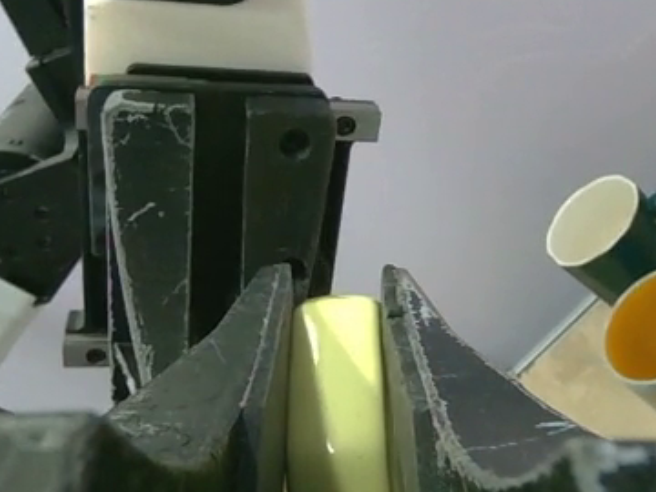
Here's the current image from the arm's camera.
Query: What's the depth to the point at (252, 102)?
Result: 19.1 centimetres from the camera.
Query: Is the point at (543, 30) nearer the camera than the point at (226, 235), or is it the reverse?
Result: It looks like the point at (226, 235) is nearer.
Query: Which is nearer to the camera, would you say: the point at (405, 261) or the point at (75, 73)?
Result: It looks like the point at (75, 73) is nearer.
